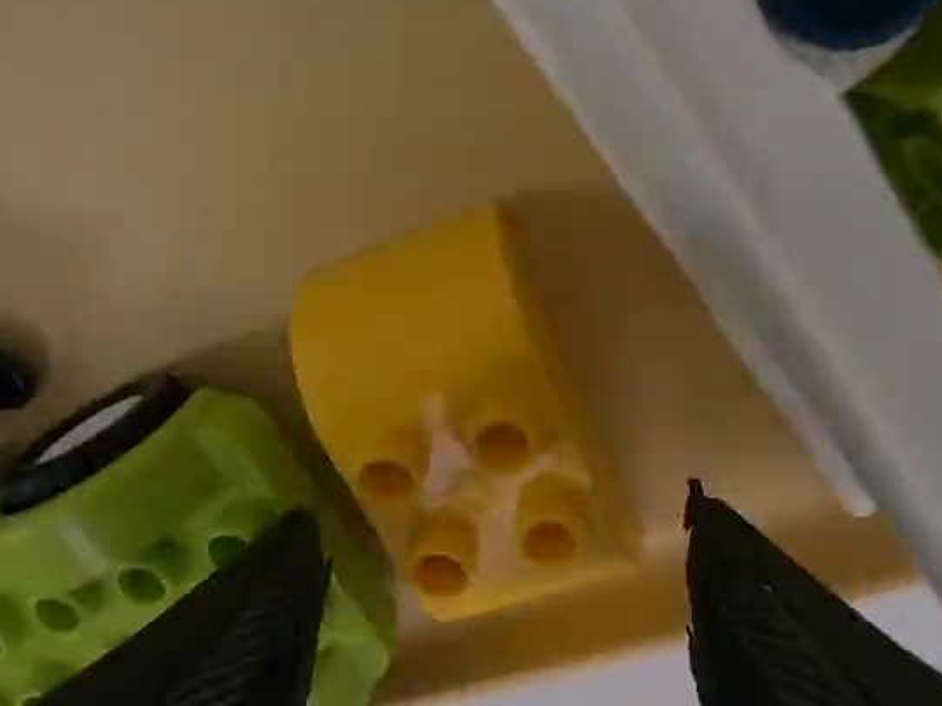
What's the distance from my viewpoint to the studded block located at column 454, row 410 in centimeters? Answer in a sentence.
It's 9.0 cm away.
Based on the hand-eye camera, up or down to aim at the studded block located at column 454, row 410? Tell me briefly.
Up.
Left/right offset of the studded block located at column 454, row 410 with respect to the end effector in centimeters? Tell me briefly.
Maybe 0.7 cm left.
